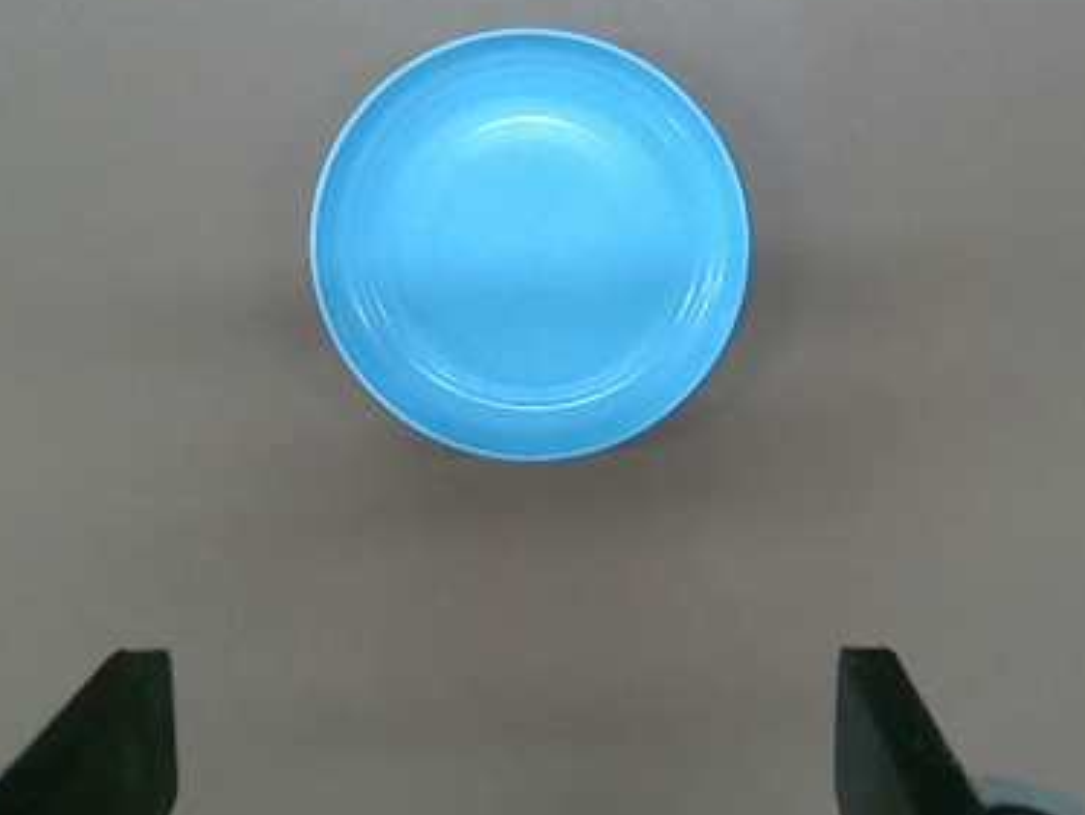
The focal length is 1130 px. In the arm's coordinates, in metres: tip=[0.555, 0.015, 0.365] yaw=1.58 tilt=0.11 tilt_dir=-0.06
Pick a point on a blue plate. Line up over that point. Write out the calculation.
Blue plate: at (529, 236)
Where the gripper would land: (564, 228)
Error right in the image ≈ -0.016 m
Error up in the image ≈ -0.003 m
Image right, in the arm's axes = (cos(yaw), sin(yaw)) = (cos(1.58), sin(1.58)) = (-0.009, 1.000)
Image up, in the arm's axes = (-sin(yaw), cos(yaw)) = (-1.000, -0.009)
Move = error right × image right + error up × image up = -0.016 × (-0.009, 1.000) + (-0.003) × (-1.000, -0.009) = (0.003, -0.016) m
Target = tip + move = (0.555, 0.015) + (0.003, -0.016) = (0.558, -0.001) m
Length of the move = √(0.003² + (-0.016)²) = 0.016 m
Lined up to begin with (within 0.02 m)? 0.016 < 0.02, so yes
